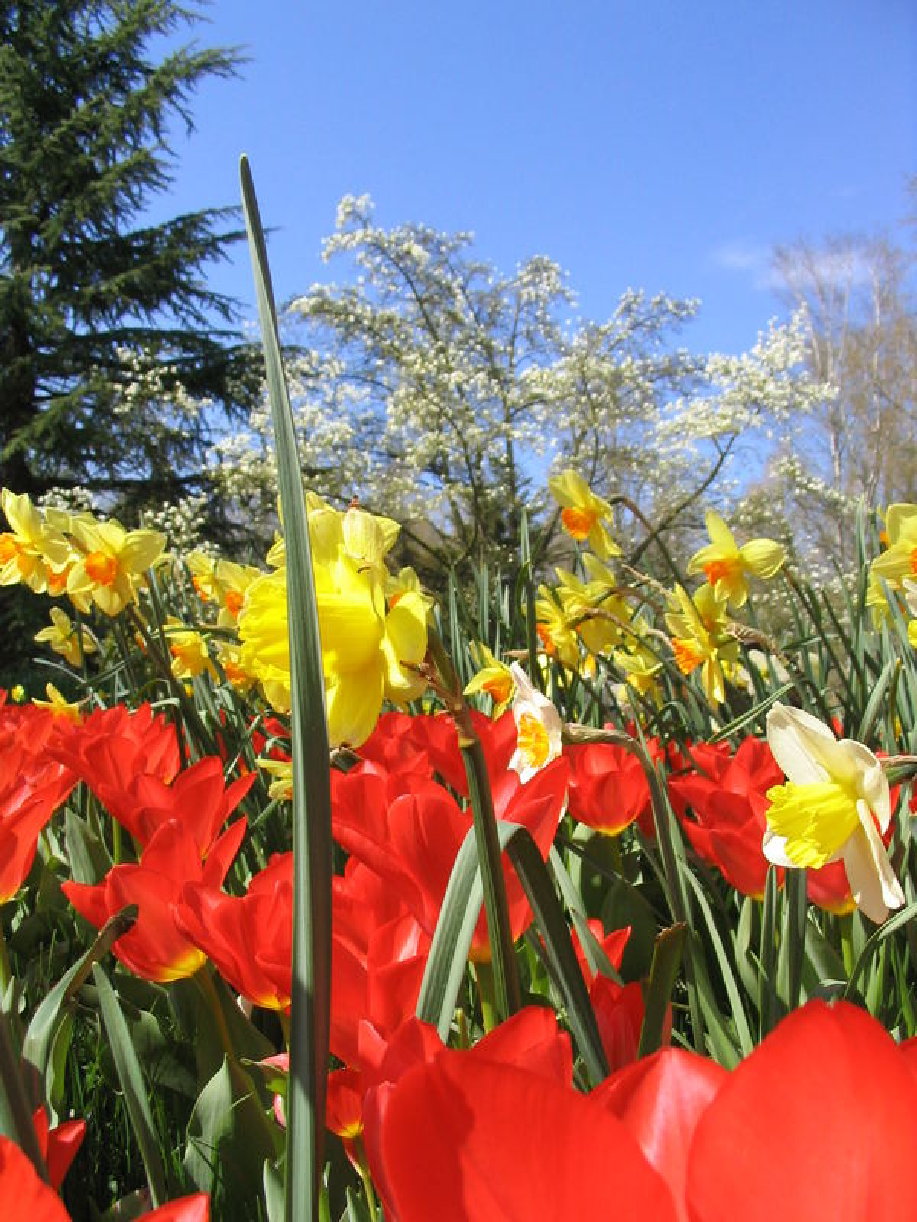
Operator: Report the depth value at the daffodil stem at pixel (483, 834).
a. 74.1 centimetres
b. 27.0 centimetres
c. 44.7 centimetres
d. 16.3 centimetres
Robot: c. 44.7 centimetres
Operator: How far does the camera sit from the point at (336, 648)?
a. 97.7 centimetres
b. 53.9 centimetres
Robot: b. 53.9 centimetres
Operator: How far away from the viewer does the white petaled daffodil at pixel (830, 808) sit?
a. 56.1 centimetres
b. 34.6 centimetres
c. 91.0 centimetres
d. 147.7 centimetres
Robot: a. 56.1 centimetres
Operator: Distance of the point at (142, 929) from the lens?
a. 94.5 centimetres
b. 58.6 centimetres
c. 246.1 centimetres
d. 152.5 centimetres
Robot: b. 58.6 centimetres
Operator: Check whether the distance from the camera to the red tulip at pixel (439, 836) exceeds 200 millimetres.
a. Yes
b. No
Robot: a. Yes
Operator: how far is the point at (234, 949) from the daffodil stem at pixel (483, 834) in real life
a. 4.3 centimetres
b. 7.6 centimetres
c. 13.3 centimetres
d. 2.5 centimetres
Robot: c. 13.3 centimetres
